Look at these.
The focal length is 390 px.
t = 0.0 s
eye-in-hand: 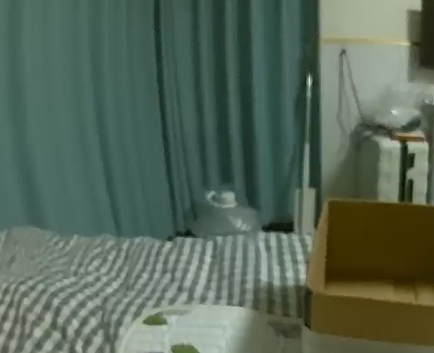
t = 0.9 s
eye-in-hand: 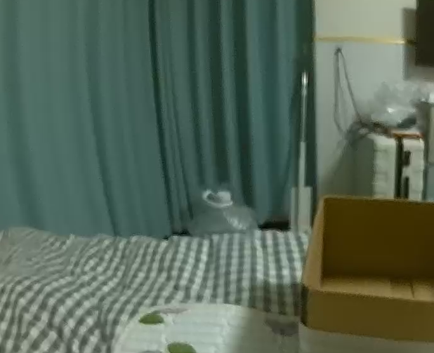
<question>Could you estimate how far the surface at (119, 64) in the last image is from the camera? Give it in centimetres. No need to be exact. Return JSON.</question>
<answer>{"result_cm": 175}</answer>
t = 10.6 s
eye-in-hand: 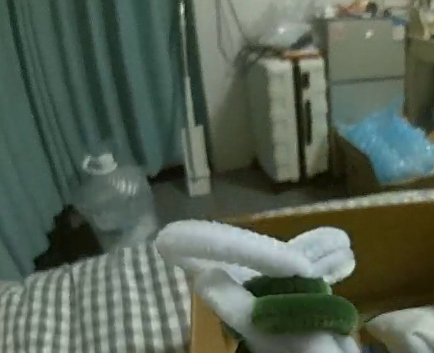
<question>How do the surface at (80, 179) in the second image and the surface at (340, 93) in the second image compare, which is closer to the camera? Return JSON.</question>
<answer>{"result": "surface at (80, 179) in the second image"}</answer>
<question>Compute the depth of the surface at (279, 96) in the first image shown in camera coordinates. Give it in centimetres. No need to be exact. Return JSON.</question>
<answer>{"result_cm": 218}</answer>
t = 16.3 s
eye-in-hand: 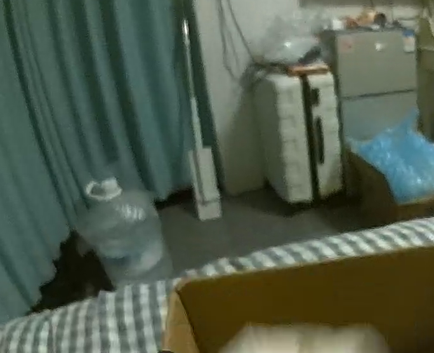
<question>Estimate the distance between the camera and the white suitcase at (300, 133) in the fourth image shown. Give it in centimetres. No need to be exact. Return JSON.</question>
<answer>{"result_cm": 159}</answer>
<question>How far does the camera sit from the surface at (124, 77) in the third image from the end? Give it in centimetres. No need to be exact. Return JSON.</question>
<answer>{"result_cm": 180}</answer>
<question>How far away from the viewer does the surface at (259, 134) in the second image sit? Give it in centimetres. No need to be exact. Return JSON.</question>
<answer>{"result_cm": 223}</answer>
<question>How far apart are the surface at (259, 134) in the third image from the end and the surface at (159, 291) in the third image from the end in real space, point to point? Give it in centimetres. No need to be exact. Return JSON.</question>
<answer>{"result_cm": 181}</answer>
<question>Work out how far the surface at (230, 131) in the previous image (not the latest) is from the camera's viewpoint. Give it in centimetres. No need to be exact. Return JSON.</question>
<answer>{"result_cm": 209}</answer>
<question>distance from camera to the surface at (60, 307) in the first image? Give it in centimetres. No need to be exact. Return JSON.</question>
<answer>{"result_cm": 42}</answer>
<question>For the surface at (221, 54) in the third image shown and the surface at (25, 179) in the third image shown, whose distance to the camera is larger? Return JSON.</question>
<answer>{"result": "surface at (221, 54) in the third image shown"}</answer>
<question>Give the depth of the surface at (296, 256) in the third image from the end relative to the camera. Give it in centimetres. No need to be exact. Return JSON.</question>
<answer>{"result_cm": 53}</answer>
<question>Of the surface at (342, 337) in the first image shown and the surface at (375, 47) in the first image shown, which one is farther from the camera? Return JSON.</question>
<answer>{"result": "surface at (375, 47) in the first image shown"}</answer>
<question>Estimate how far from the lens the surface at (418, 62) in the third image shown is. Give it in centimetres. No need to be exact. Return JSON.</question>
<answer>{"result_cm": 183}</answer>
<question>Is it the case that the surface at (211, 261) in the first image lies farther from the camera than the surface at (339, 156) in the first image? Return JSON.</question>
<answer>{"result": false}</answer>
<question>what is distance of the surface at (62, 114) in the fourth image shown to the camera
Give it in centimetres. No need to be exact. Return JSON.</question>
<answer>{"result_cm": 187}</answer>
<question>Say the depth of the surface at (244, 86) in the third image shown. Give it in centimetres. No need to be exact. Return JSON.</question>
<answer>{"result_cm": 199}</answer>
